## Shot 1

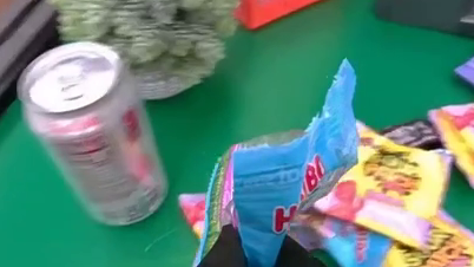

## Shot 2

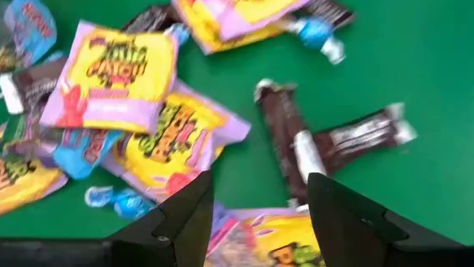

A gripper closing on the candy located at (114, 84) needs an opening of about 7.7 centimeters.
